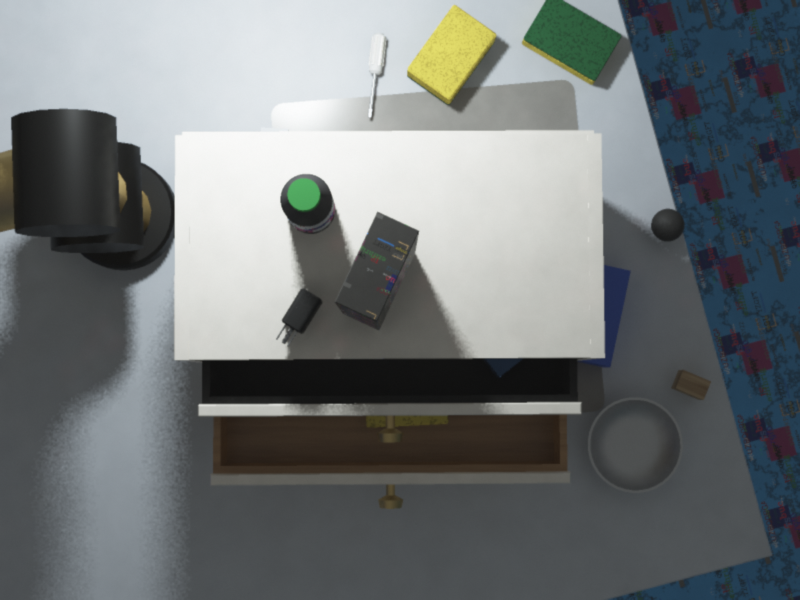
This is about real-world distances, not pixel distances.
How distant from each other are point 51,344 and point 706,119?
124.2cm

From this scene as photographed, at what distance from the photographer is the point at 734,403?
2253 mm

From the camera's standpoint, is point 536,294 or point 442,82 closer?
point 536,294

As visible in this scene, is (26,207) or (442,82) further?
(442,82)

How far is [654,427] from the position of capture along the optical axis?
5.176 feet

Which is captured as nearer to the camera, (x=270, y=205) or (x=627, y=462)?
(x=270, y=205)

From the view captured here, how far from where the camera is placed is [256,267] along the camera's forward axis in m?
1.318

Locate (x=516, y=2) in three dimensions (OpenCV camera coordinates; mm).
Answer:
(144, -368, 1614)

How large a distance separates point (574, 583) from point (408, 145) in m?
0.590

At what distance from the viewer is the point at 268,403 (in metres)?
1.338

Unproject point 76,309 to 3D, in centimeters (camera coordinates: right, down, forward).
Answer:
(-39.3, 1.2, 158.7)

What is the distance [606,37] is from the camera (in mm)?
1585

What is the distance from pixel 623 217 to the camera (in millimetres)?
1599

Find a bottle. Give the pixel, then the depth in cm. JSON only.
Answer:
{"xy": [308, 203], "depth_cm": 121.3}

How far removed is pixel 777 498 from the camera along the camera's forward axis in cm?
224.3

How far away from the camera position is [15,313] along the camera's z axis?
1.587m

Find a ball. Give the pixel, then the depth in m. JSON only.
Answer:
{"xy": [667, 225], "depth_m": 1.559}

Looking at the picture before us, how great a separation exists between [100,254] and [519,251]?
0.533 metres

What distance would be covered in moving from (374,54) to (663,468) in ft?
2.001
